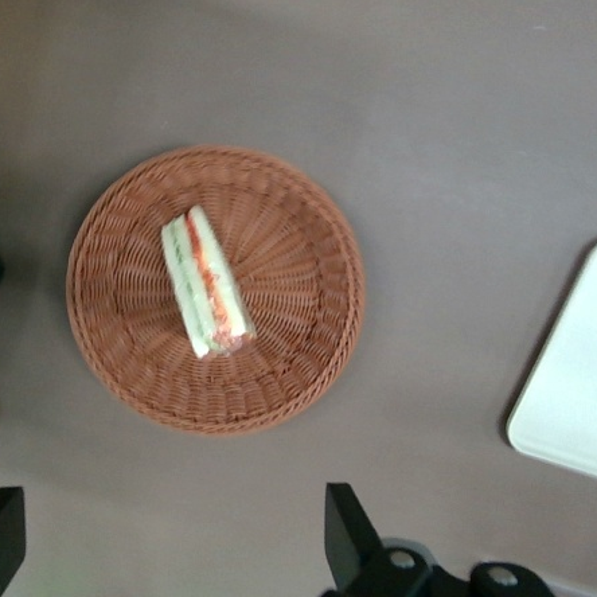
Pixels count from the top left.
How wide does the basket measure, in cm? 29.4
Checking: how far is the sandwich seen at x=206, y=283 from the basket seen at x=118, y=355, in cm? 14.5
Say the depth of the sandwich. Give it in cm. 47.5
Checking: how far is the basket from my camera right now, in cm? 54.9
